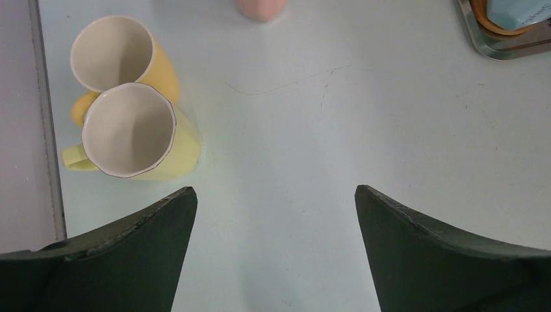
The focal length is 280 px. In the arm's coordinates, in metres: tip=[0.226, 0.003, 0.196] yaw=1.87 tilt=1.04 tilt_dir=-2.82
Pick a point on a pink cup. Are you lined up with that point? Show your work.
Pink cup: at (262, 12)
Spot straight below the gripper: (281, 199)
Error right in the picture ≈ -0.022 m
Error up in the picture ≈ 0.234 m
Picture right, in the arm's axes = (cos(yaw), sin(yaw)) = (cos(1.87), sin(1.87)) = (-0.295, 0.956)
Picture up, in the arm's axes = (-sin(yaw), cos(yaw)) = (-0.956, -0.295)
Move = error right × picture right + error up × picture up = -0.022 × (-0.295, 0.956) + 0.234 × (-0.956, -0.295) = (-0.217, -0.090) m
Target = tip + move = (0.226, 0.003) + (-0.217, -0.090) = (0.009, -0.087) m
Distance to move = √((-0.217)² + (-0.090)²) = 0.235 m
Lined up (within 0.02 m)? 0.235 ≥ 0.02, so no
